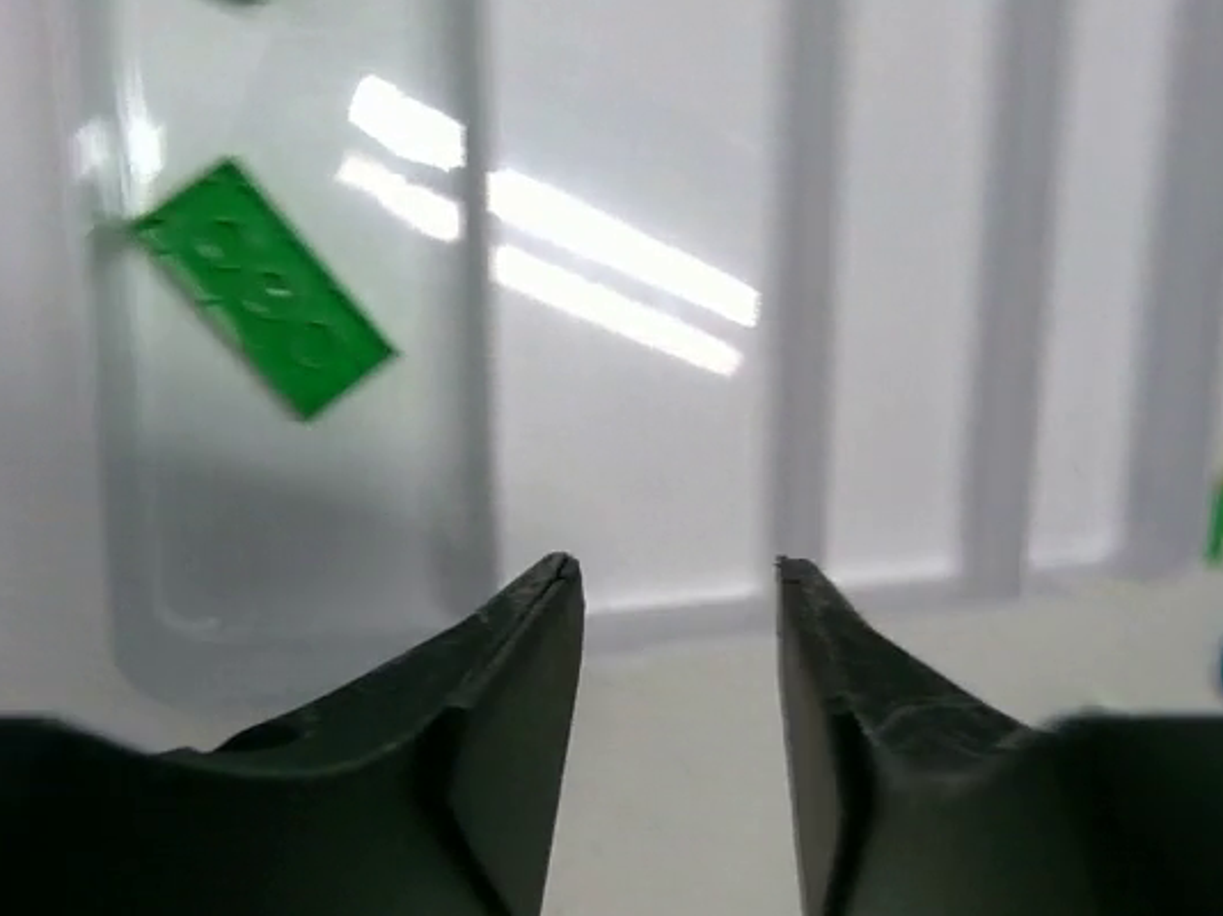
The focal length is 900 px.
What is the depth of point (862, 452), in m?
0.316
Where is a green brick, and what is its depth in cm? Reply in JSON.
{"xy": [264, 289], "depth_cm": 23.0}
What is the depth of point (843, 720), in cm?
8.0
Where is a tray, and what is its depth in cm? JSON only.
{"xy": [784, 262], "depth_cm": 29.2}
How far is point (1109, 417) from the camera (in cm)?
35.4
